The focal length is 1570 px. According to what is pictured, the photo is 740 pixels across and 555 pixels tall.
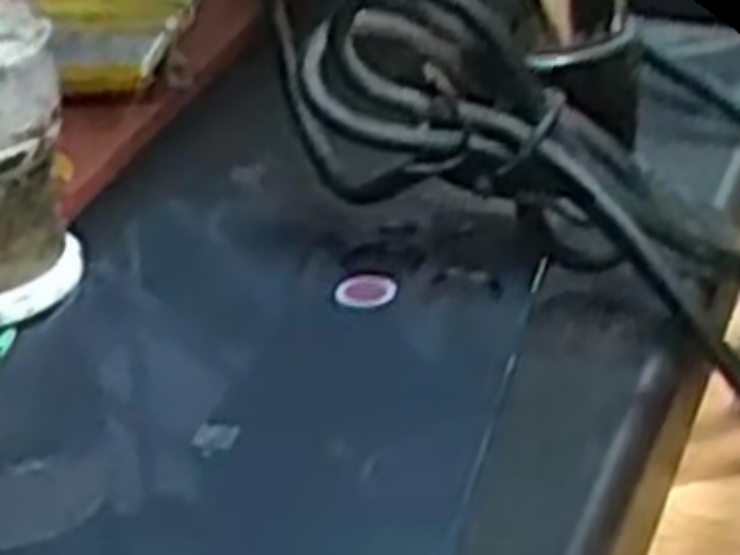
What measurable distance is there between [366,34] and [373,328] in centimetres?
4.6

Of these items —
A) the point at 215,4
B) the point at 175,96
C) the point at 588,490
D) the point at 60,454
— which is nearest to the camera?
the point at 588,490

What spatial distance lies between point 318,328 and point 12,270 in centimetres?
4.7

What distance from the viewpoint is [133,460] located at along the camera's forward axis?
0.248 metres

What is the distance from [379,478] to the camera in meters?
0.259

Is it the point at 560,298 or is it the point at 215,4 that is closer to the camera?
the point at 560,298

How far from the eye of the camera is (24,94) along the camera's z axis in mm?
216

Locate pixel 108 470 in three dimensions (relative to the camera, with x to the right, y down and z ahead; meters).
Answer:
(-0.042, 0.031, 0.250)

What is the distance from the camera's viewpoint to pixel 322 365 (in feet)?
0.800

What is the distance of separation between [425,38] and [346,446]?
7.3cm

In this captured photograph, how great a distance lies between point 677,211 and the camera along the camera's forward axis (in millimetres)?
230

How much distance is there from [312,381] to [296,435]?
0.44 inches

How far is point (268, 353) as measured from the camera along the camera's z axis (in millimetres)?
243

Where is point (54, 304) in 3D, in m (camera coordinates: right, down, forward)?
(-0.048, 0.004, 0.237)

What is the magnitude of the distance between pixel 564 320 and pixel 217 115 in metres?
0.088

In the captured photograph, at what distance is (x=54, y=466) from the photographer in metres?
0.246

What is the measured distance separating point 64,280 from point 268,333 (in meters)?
0.033

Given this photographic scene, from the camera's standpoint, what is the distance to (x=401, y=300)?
232mm

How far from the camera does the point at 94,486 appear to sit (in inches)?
9.87

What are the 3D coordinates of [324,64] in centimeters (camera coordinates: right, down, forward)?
(-0.6, -3.0, 22.3)

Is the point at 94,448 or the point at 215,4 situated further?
the point at 215,4

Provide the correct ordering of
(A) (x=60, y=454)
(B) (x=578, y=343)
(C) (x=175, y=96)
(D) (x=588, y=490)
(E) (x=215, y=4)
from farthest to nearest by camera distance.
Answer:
(E) (x=215, y=4) → (C) (x=175, y=96) → (A) (x=60, y=454) → (B) (x=578, y=343) → (D) (x=588, y=490)

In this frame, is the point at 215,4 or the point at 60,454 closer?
the point at 60,454
